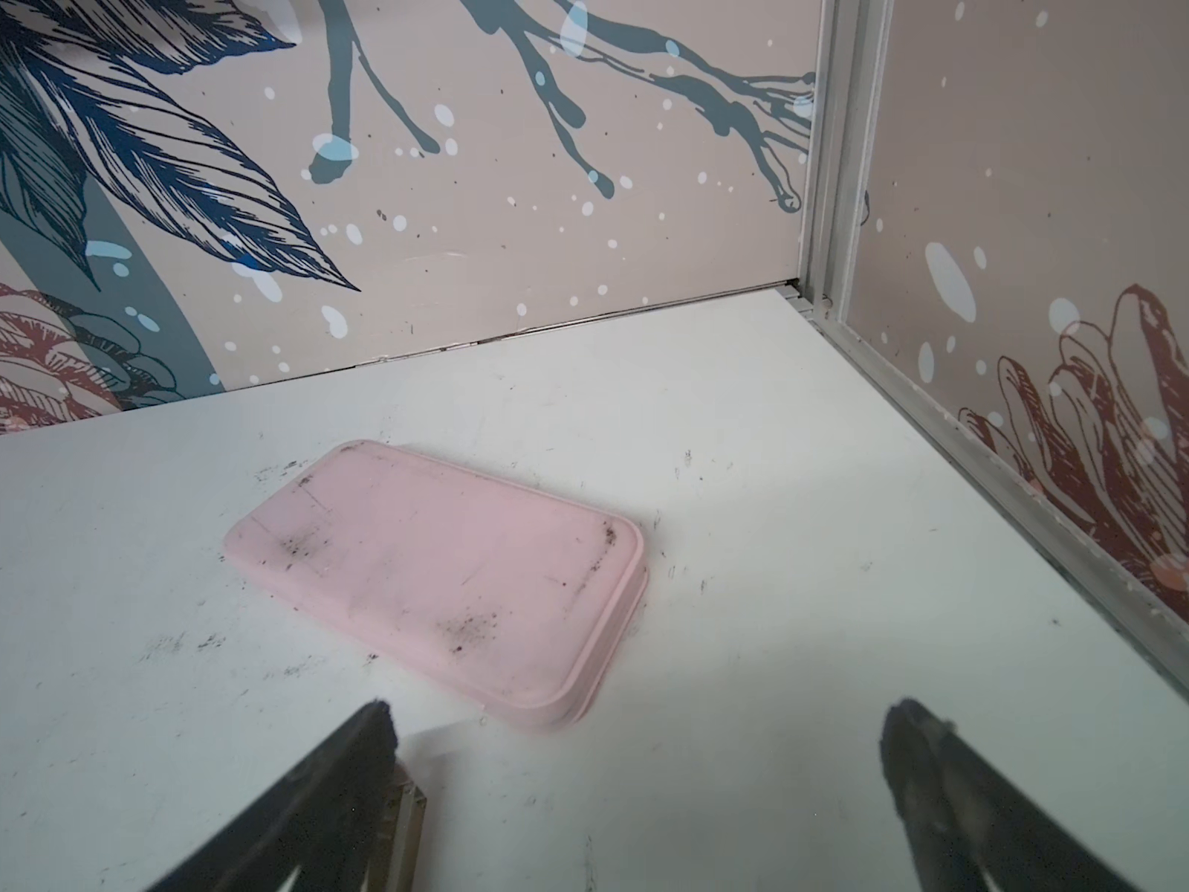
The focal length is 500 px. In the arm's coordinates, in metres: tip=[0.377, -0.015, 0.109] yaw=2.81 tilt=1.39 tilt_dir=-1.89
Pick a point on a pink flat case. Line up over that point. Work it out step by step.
Pink flat case: pixel (441, 577)
Spot straight below the gripper: (656, 885)
Error right in the image: about -0.088 m
Error up in the image: about 0.091 m
Image right, in the arm's axes = (cos(yaw), sin(yaw)) = (cos(2.81), sin(2.81)) = (-0.946, 0.326)
Image up, in the arm's axes = (-sin(yaw), cos(yaw)) = (-0.326, -0.946)
Move = error right * image right + error up * image up = -0.088 * (-0.946, 0.326) + 0.091 * (-0.326, -0.946) = (0.054, -0.115) m
New position = tip + move = (0.377, -0.015) + (0.054, -0.115) = (0.431, -0.130) m
Length of the move = sqrt(0.054^2 + (-0.115)^2) = 0.127 m
Lined up to begin with (within 0.02 m)? 0.127 >= 0.02, so no
